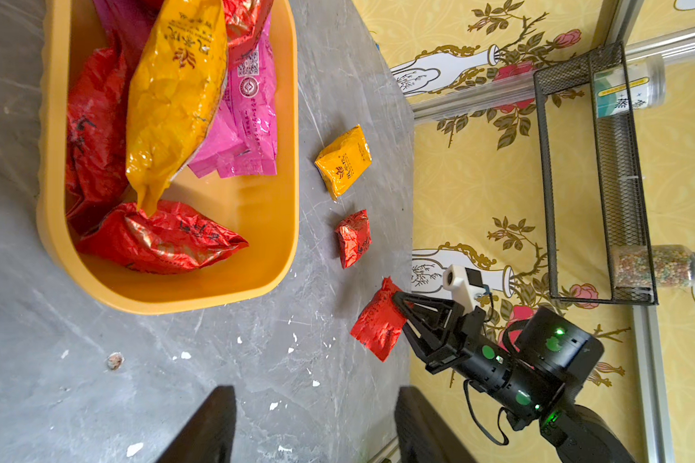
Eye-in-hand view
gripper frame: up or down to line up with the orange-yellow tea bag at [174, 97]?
up
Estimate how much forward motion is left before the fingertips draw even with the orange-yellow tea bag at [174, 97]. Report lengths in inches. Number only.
3.7
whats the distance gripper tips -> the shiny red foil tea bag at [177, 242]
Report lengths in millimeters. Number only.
129
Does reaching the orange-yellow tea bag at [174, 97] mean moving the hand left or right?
left
